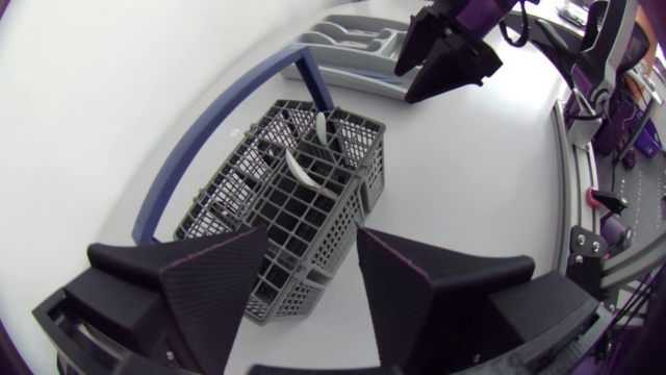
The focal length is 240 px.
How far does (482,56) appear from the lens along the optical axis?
13.6cm

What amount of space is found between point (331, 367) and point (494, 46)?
30.34 inches

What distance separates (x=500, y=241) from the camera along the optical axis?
0.23 metres

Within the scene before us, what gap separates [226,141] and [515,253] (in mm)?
543

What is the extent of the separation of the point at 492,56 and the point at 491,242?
0.745 feet

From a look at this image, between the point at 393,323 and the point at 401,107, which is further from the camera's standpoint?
the point at 401,107

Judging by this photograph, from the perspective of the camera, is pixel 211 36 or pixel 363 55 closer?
pixel 363 55

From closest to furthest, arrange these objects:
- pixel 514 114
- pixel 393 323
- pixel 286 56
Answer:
pixel 393 323 < pixel 286 56 < pixel 514 114

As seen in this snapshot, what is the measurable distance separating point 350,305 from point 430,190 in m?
0.19

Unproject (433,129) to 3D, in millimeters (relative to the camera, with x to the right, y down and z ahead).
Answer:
(181, -66, 355)

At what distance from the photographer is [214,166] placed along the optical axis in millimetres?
430

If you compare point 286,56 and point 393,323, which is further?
point 286,56

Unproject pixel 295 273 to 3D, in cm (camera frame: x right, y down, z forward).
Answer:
(-2.2, 8.2, 17.3)

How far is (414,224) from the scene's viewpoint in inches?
11.14

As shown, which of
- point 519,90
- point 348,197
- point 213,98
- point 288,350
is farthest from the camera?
point 213,98

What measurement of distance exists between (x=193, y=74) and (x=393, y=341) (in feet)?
2.44

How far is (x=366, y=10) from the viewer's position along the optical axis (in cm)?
69.9

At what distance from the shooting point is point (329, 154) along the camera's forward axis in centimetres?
23.0

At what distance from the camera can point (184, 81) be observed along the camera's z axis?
568 millimetres

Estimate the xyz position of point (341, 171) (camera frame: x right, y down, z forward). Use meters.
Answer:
(0.017, 0.001, 0.211)

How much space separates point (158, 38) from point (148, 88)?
140 millimetres

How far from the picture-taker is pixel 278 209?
205 mm

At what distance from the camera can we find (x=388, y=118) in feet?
1.28
